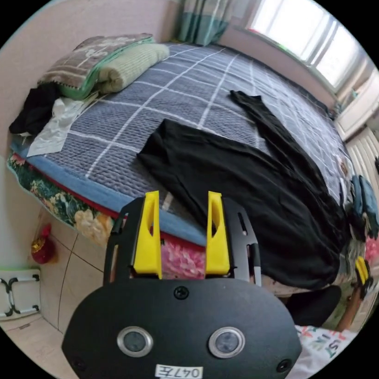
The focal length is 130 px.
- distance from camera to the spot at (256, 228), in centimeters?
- Roughly 22 cm.
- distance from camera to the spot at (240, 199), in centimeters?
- Roughly 24 cm.
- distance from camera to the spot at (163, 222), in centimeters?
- Roughly 19 cm.
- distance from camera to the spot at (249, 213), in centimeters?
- Roughly 23 cm.
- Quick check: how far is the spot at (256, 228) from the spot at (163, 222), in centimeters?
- Looks like 17 cm.
